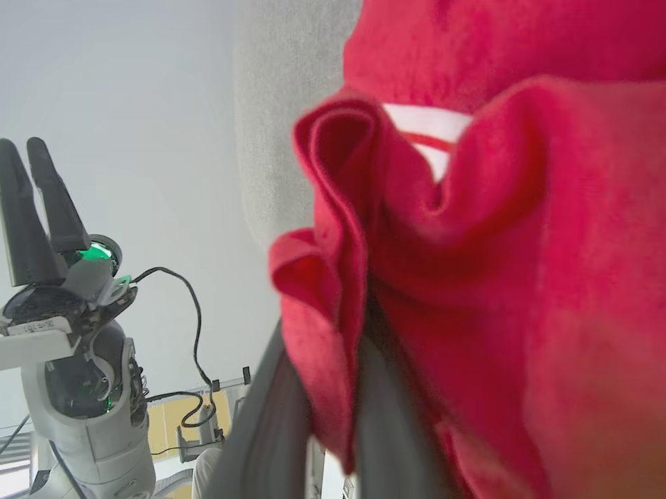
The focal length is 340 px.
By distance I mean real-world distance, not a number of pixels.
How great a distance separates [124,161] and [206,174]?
0.499ft

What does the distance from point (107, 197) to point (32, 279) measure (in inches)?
21.25

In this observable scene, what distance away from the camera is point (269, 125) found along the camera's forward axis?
1.045 feet

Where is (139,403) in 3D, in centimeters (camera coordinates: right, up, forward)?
(-15.5, -12.3, 26.7)

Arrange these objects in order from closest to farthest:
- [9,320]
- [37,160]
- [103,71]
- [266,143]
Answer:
[9,320], [37,160], [266,143], [103,71]

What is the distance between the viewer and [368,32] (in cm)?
12.4

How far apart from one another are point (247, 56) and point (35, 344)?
1.124 feet

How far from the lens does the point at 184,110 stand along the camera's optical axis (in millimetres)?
641

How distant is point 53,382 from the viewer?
0.211 metres

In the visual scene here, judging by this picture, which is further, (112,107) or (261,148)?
(112,107)

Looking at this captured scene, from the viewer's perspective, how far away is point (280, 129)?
0.949 ft

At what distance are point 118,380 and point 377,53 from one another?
0.263 metres

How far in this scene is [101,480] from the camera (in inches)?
10.72

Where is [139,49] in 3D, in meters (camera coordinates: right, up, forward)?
(-0.372, 0.384, 0.632)

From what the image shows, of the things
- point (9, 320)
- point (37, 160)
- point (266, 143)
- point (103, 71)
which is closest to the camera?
point (9, 320)

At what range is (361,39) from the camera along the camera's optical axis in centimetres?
12.7

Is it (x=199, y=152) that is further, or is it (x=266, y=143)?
(x=199, y=152)

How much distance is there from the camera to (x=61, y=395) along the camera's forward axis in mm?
216

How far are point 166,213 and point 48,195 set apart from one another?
468mm

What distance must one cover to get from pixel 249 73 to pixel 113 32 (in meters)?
0.463

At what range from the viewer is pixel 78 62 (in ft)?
1.990

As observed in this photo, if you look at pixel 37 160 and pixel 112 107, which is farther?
pixel 112 107

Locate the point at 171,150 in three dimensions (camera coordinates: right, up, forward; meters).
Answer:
(-0.312, 0.193, 0.649)
